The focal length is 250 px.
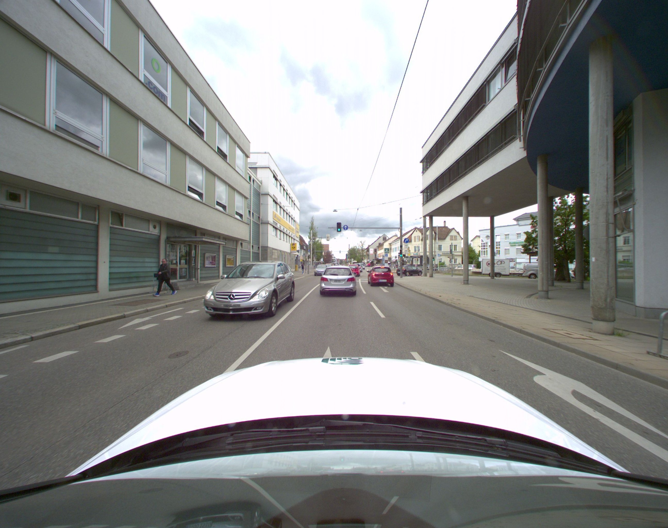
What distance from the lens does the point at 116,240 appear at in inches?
425

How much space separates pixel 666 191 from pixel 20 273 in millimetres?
19862

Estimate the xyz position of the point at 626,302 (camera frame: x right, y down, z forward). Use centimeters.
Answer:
(1013, 138, 878)

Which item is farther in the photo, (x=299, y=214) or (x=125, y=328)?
(x=299, y=214)

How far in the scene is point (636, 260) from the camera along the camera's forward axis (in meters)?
8.17

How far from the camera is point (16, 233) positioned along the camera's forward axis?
7444 mm

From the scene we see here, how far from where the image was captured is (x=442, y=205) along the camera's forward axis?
2305 cm

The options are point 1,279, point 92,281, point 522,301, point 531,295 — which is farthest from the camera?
point 531,295

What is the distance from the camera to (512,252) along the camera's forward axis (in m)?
55.0

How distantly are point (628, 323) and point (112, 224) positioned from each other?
18372mm

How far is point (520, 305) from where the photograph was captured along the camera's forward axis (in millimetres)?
10252

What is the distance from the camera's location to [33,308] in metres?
7.78

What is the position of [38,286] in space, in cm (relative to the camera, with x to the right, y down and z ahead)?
(-957, 76, 798)

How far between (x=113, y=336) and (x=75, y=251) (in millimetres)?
6291

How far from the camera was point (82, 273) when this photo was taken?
942cm

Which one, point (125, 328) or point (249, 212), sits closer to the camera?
point (125, 328)

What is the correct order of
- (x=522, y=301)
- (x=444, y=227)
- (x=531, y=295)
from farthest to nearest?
(x=444, y=227) > (x=531, y=295) > (x=522, y=301)

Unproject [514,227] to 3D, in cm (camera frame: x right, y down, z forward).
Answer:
(3852, -749, 5471)

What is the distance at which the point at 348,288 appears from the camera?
37.6 ft

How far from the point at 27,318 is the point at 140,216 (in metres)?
6.63

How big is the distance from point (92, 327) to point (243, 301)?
3589 millimetres

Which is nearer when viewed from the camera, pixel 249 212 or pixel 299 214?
pixel 249 212

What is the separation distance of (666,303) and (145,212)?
63.4ft
